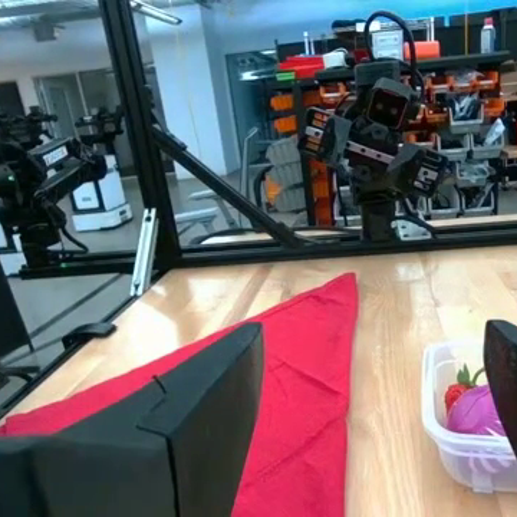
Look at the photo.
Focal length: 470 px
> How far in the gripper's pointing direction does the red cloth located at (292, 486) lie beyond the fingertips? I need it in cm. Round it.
14 cm
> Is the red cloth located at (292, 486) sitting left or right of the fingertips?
Left
